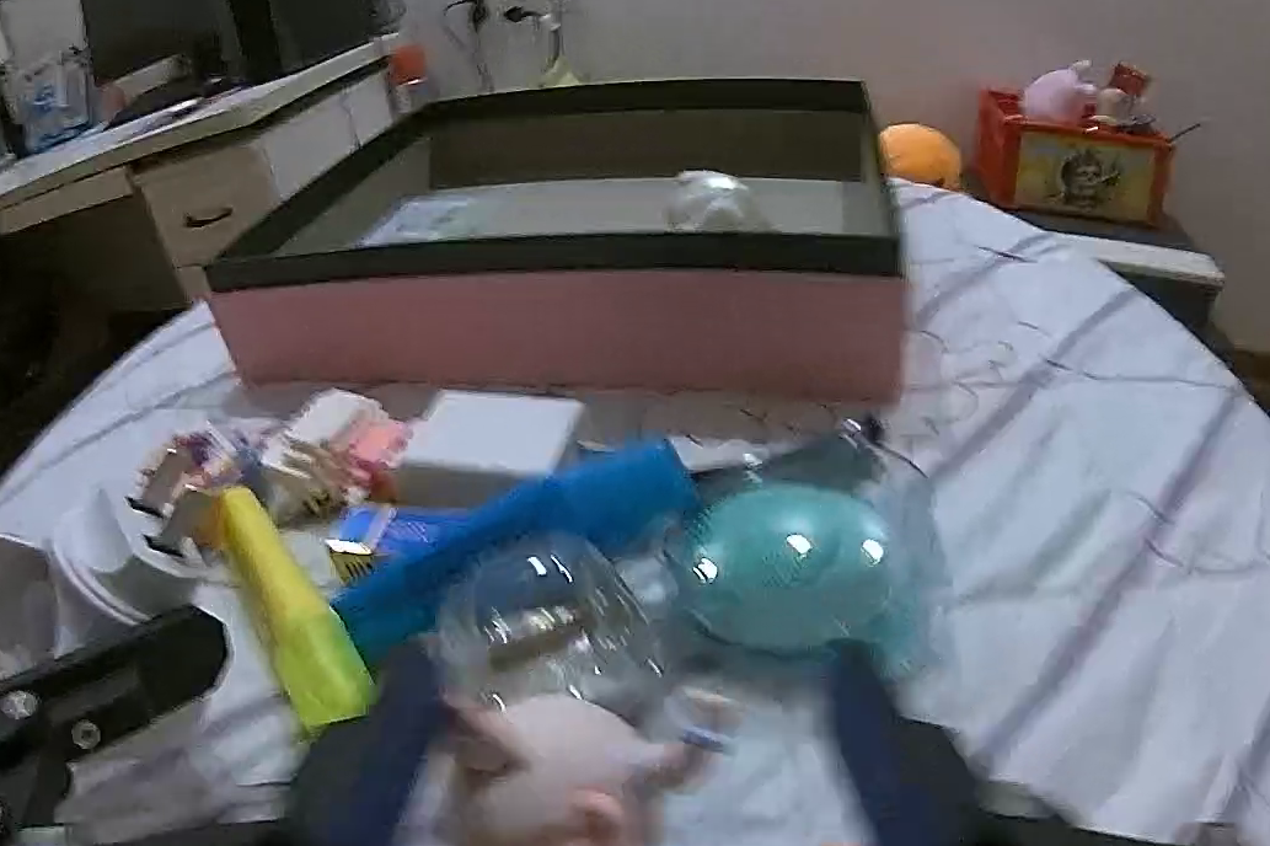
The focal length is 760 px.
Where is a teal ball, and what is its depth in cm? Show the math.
Pixel: (787, 563)
Edge pixels: (676, 579), (887, 558)
Size in pixels = √((887 - 676)² + (579 - 558)²) = 212 px
True size ≈ 4.9 cm
Depth = focal length · true size / size in pixels = 760 · 4.9 / 212 = 17.6 cm
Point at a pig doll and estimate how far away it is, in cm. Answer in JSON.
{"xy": [621, 833], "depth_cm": 11.2}
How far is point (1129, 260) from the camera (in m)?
0.930
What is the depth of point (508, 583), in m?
0.157
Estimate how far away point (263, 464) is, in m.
0.230
